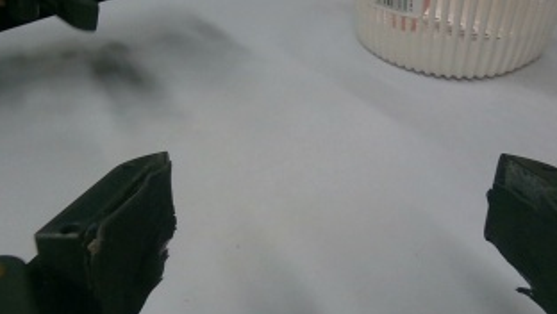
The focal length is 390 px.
the basket near (466, 2) distance from viewpoint ... 9.3 in
camera proximity point (411, 250) vs point (413, 41) ... point (411, 250)
real distance point (90, 302) to the basket near (466, 2) ... 10.1 in
point (425, 147) depth ... 8.9 in
point (440, 231) observed depth ... 7.1 in
real distance point (163, 204) to point (425, 147) ... 7.0 in
point (90, 302) depth value ... 2.6 in
larger camera distance point (263, 227) or point (163, 204) ... point (263, 227)
